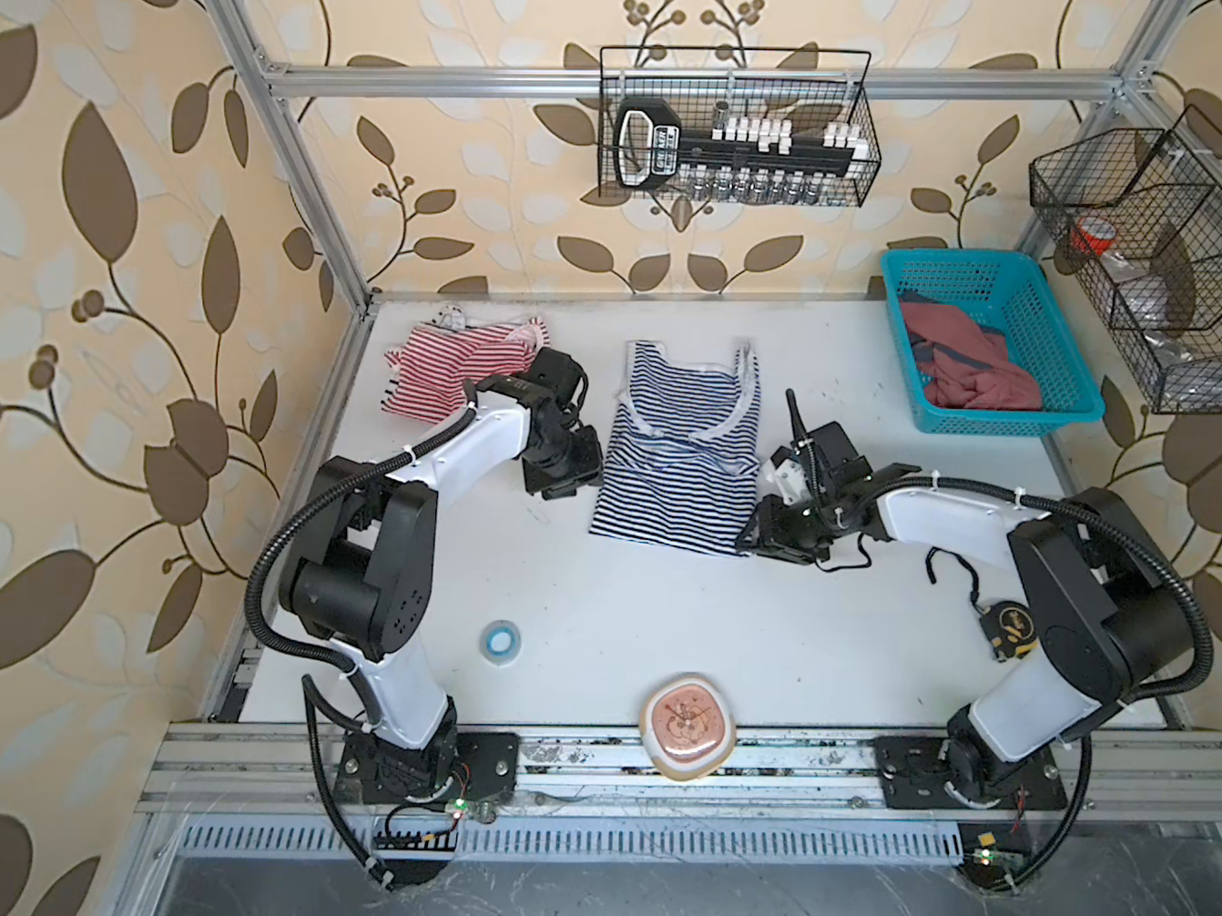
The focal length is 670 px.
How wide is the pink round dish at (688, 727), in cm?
11.1
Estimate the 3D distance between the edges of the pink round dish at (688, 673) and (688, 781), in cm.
10.8
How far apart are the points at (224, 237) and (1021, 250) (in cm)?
123.5
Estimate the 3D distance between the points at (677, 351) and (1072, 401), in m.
0.600
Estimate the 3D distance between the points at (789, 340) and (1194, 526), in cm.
61.0
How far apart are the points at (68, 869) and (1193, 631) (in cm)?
99.3
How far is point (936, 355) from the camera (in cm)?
110.8
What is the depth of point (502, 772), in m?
0.751
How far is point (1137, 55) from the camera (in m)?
0.889
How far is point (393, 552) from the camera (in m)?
0.479
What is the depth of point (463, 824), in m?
0.726
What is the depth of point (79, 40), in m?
0.662
